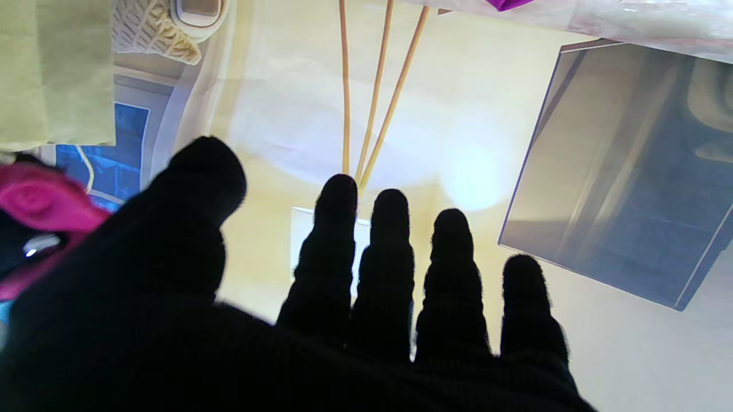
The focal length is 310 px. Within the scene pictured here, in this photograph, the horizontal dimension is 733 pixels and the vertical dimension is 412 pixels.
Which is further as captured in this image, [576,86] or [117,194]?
[117,194]

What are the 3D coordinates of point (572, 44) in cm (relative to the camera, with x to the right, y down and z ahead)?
(32.2, -24.9, 49.2)

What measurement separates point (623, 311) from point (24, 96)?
875 mm

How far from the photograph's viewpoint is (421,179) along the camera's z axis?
24.69 inches

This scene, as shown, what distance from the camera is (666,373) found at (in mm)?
562

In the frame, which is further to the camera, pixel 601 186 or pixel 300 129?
pixel 300 129

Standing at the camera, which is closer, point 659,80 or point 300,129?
point 659,80

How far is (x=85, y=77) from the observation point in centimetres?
30.5

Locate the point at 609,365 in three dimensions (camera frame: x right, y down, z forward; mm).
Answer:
(461, 317, 596)

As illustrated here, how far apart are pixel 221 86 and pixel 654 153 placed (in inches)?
31.13

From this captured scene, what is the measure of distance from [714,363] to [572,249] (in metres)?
0.303

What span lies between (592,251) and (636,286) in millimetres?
95

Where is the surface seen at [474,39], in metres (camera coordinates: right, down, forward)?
(0.182, -0.282, 0.540)

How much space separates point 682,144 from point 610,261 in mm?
217

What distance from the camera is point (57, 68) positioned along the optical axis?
0.284 meters

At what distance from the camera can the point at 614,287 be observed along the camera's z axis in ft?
1.859

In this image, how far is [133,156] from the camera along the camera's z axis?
643 millimetres

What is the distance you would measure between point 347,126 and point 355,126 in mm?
18

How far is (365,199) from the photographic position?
25.76 inches

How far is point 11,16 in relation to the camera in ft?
0.801

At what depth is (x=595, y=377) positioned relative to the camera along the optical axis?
0.609 m
